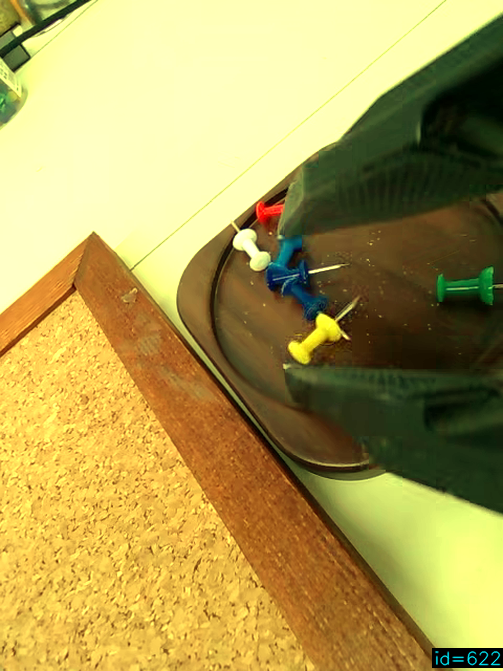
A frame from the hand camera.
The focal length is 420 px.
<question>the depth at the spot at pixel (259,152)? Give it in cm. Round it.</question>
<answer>18 centimeters</answer>
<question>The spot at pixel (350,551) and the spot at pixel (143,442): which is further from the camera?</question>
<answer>the spot at pixel (143,442)</answer>
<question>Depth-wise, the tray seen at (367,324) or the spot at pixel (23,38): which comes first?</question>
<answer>the tray seen at (367,324)</answer>
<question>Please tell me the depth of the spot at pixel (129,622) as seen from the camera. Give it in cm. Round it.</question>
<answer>9 centimeters</answer>
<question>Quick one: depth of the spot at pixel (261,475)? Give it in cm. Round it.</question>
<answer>10 centimeters</answer>
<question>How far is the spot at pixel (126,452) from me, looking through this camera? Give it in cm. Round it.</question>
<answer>11 centimeters</answer>
